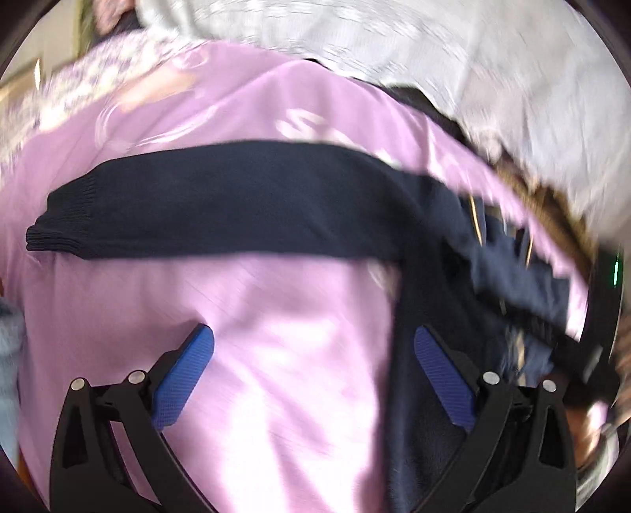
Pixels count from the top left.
Give me the depth of the point at 244,195. Give it in millimetres. A rough figure will do. Just the number. -> 154
Find the distance between the point at 152,141 and the camera. Give it in millimetres. A rough figure will do. Just the number. -> 173
Depth estimate for the point at 491,111, please. Give it in millimetres. A rough figure will do. Just the number. -> 348
How far apart are the point at 491,111 and the point at 244,195 in real space, point to point in millimetres? A rough figure will do. Just the number. -> 553
distance from camera to the point at 140,360 in millimetres? A rough figure will do. Just the number. -> 99
